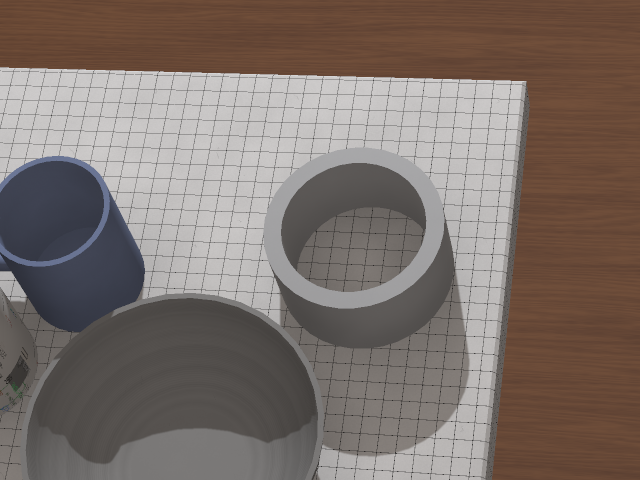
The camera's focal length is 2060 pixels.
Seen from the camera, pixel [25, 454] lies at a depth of 103.4 cm.
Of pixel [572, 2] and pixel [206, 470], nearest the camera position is pixel [206, 470].
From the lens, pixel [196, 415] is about 107.7 cm away.
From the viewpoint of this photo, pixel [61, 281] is 106.5 cm away.
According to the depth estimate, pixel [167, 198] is 114.8 cm from the camera.
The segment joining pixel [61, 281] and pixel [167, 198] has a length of 10.6 cm.
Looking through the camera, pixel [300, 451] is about 104.1 cm away.
